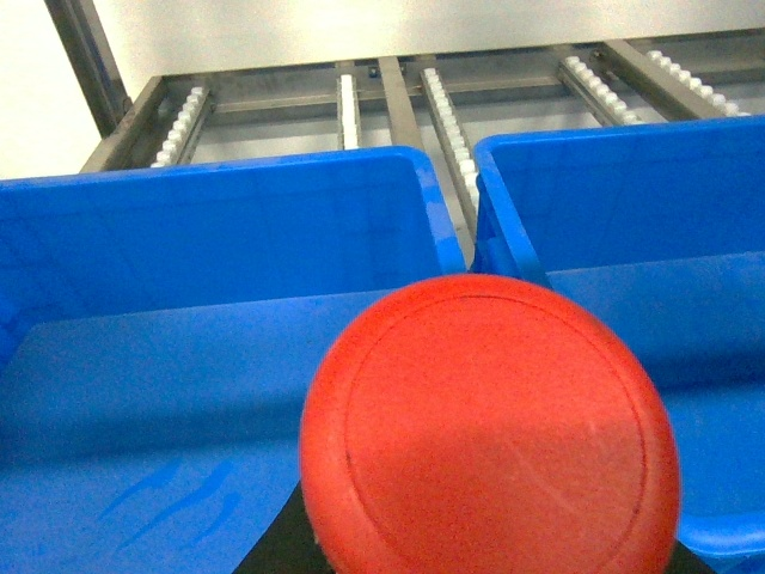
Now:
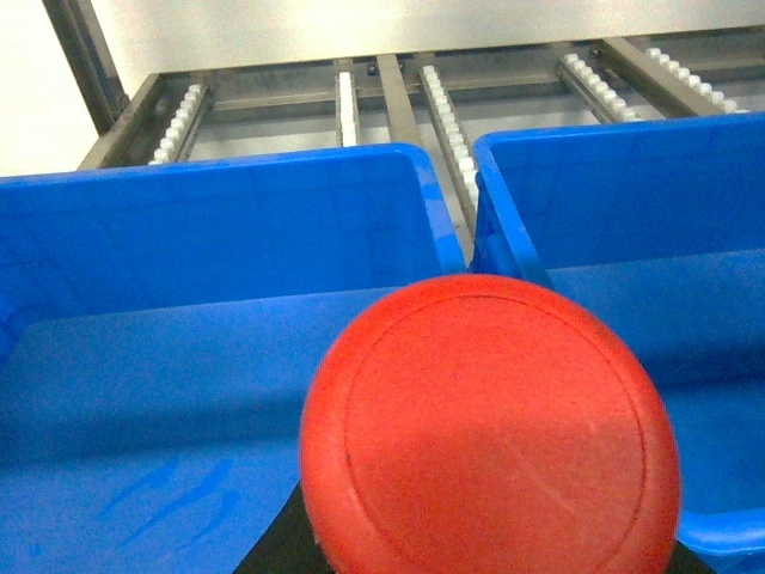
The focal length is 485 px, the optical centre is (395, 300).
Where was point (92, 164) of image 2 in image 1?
[94, 166]
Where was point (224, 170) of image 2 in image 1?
[225, 172]
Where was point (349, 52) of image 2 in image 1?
[351, 54]
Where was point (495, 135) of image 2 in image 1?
[495, 138]
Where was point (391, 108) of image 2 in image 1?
[392, 110]
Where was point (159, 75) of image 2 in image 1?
[162, 78]
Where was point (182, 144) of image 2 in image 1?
[184, 146]
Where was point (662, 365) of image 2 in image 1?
[663, 367]
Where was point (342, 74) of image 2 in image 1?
[344, 77]
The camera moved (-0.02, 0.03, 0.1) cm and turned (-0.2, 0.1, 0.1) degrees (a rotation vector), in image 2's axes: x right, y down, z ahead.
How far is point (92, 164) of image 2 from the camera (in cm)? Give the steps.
Same point in image 1: (94, 166)
Lens distortion: small
Without the rotation = (94, 166) rotated by (0.2, -0.1, -0.1) degrees = (92, 165)
Shift in y = 165 − 164 = 1 px, too small to triangulate
Depth by eye ≈ 70.1 cm
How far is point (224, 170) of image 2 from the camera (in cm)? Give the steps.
Same point in image 1: (225, 172)
Lens distortion: small
Without the rotation = (225, 172) rotated by (0.2, -0.1, -0.1) degrees = (224, 170)
Shift in x = 224 − 224 = 0 px, too small to triangulate
Depth by eye ≈ 38.6 cm
